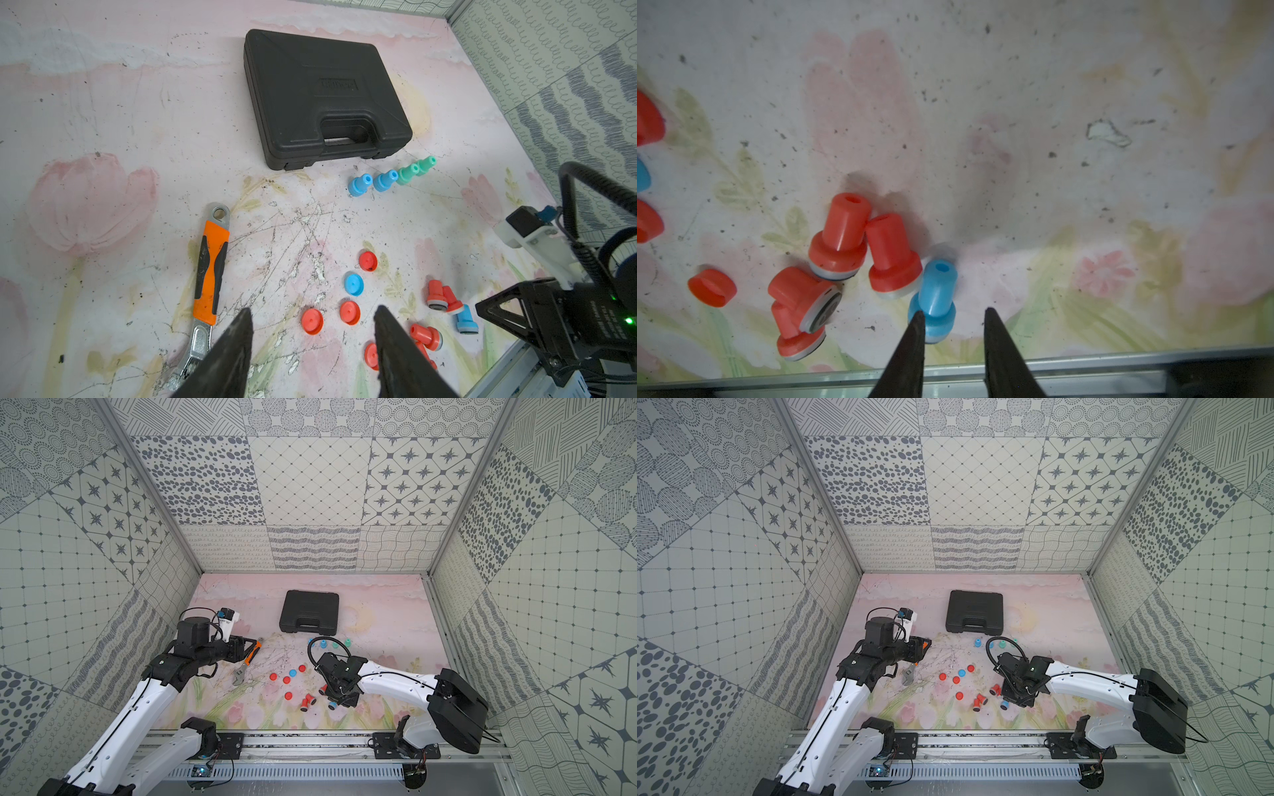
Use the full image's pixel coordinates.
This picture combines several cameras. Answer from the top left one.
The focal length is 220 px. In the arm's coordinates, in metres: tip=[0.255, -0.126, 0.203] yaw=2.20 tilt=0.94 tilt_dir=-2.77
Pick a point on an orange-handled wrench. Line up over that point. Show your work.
Orange-handled wrench: at (210, 272)
Going straight down, the gripper lands at: (262, 308)
Offset right in the picture ≈ -0.059 m
Offset up in the picture ≈ 0.034 m
Picture right, in the arm's axes = (cos(yaw), sin(yaw)) = (cos(2.20), sin(2.20)) = (-0.589, 0.808)
Picture up, in the arm's axes = (-sin(yaw), cos(yaw)) = (-0.808, -0.589)
Move = offset right * picture right + offset up * picture up = -0.059 * (-0.589, 0.808) + 0.034 * (-0.808, -0.589) = (0.007, -0.068) m
Target = tip + move = (0.255, -0.126) + (0.007, -0.068) = (0.262, -0.194) m
Length of the move = sqrt(0.007^2 + (-0.068)^2) = 0.068 m
Lined up to begin with (within 0.02 m)? 0.068 >= 0.02, so no
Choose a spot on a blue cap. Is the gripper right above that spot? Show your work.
Blue cap: at (354, 283)
Going straight down, the gripper lands at: (262, 308)
Offset right in the picture ≈ 0.121 m
Offset up in the picture ≈ 0.027 m
Picture right, in the arm's axes = (cos(yaw), sin(yaw)) = (cos(2.20), sin(2.20)) = (-0.589, 0.808)
Picture up, in the arm's axes = (-sin(yaw), cos(yaw)) = (-0.808, -0.589)
Move = offset right * picture right + offset up * picture up = 0.121 * (-0.589, 0.808) + 0.027 * (-0.808, -0.589) = (-0.093, 0.082) m
Target = tip + move = (0.255, -0.126) + (-0.093, 0.082) = (0.162, -0.044) m
Length of the move = sqrt((-0.093)^2 + 0.082^2) = 0.124 m
Lined up (within 0.02 m)? 0.124 >= 0.02, so no
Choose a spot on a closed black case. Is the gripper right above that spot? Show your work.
Closed black case: at (323, 96)
Going straight down, the gripper lands at: (262, 308)
Offset right in the picture ≈ 0.054 m
Offset up in the picture ≈ 0.251 m
Picture right, in the arm's axes = (cos(yaw), sin(yaw)) = (cos(2.20), sin(2.20)) = (-0.589, 0.808)
Picture up, in the arm's axes = (-sin(yaw), cos(yaw)) = (-0.808, -0.589)
Move = offset right * picture right + offset up * picture up = 0.054 * (-0.589, 0.808) + 0.251 * (-0.808, -0.589) = (-0.235, -0.104) m
Target = tip + move = (0.255, -0.126) + (-0.235, -0.104) = (0.020, -0.230) m
Length of the move = sqrt((-0.235)^2 + (-0.104)^2) = 0.257 m
Lined up (within 0.02 m)? 0.257 >= 0.02, so no
